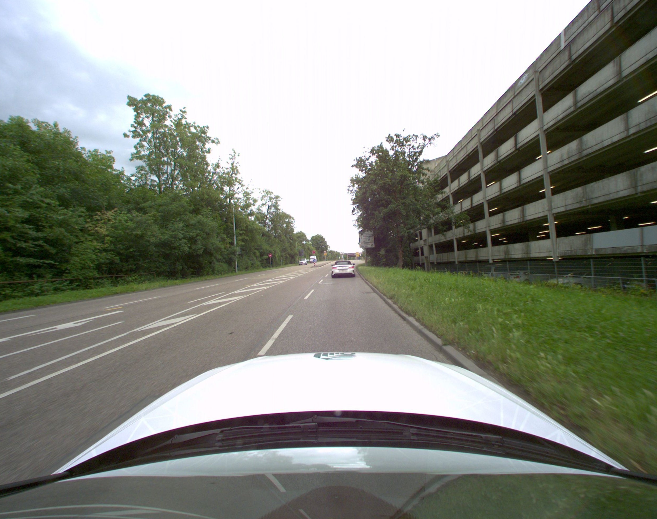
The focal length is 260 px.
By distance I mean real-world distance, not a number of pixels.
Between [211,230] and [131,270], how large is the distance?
7.19 meters

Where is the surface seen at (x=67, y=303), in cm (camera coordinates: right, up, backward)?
(-1174, -193, -1164)

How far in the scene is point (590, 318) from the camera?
163 inches

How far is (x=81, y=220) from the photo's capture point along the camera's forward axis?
570 inches

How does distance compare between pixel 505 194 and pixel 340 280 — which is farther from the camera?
pixel 505 194

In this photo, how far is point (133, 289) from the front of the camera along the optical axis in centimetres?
1558

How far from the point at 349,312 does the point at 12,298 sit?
1497 centimetres

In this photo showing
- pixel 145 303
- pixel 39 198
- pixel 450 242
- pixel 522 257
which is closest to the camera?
pixel 145 303

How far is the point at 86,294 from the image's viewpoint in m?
13.2

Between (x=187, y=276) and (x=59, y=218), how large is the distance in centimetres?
1130

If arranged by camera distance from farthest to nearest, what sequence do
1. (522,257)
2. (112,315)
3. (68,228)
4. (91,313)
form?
(522,257)
(68,228)
(91,313)
(112,315)

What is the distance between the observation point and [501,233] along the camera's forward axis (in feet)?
90.4

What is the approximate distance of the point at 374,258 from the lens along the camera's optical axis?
37212 mm

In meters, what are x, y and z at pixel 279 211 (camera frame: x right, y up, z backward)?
(-10.61, 10.30, -55.30)

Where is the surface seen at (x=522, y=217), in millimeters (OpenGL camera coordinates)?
(15391, 3276, -20083)

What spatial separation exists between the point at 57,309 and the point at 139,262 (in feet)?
29.1

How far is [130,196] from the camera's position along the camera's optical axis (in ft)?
72.0

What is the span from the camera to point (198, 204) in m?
25.0

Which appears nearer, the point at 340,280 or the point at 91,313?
the point at 91,313

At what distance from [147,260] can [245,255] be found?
62.5ft

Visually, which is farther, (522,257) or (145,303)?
(522,257)

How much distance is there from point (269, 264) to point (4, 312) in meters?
40.5

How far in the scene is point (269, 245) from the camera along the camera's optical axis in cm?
5215
